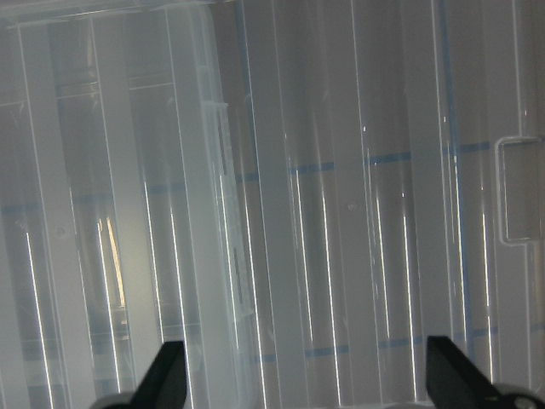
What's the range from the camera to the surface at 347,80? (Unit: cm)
About 31.6 cm
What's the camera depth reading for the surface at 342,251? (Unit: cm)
About 32.8 cm
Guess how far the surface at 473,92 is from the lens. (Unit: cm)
About 31.2 cm
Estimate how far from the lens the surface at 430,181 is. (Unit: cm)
About 32.0 cm
